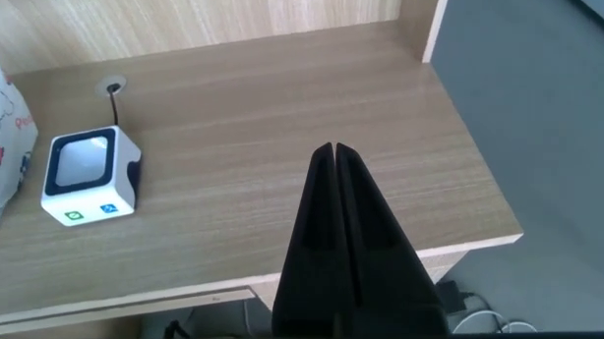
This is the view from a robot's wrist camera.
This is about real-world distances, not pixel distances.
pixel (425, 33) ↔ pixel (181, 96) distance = 448 millimetres.
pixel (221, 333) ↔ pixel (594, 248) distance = 1287 millimetres.
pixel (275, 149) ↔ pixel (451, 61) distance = 1556 millimetres.
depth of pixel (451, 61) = 1695 millimetres.
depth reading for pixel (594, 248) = 1092 millimetres.
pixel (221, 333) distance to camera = 1010 millimetres.
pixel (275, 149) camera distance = 499 millimetres.
